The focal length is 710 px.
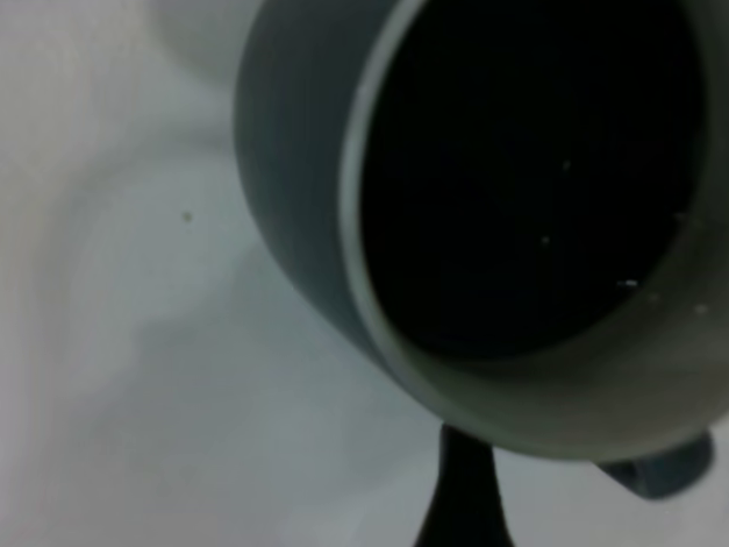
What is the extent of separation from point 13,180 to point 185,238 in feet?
0.132

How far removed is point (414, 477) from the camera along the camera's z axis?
21.9cm

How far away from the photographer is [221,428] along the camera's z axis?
196mm

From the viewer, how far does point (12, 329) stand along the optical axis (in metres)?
0.173

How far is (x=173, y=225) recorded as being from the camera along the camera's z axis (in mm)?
176

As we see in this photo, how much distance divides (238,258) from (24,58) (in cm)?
6.6

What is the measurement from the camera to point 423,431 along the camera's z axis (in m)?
0.215

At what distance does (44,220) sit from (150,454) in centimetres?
6.9

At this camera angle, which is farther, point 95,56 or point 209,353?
point 209,353

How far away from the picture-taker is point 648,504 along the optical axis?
0.815 ft

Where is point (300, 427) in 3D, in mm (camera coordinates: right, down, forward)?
(-18, 44, 203)

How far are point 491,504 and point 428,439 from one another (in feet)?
0.396

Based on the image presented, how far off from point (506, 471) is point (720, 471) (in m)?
0.084

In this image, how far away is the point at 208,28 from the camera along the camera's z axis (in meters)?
0.165

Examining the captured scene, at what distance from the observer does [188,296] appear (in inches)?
7.18

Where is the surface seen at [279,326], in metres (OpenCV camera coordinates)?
(-0.023, 0.014, 0.191)

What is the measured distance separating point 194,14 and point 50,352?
8.9 centimetres

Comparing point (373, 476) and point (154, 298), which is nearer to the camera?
point (154, 298)

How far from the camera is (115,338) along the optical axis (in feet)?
0.592

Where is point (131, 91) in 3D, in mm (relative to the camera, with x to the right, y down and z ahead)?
(-54, -42, 164)

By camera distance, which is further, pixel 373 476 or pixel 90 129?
pixel 373 476
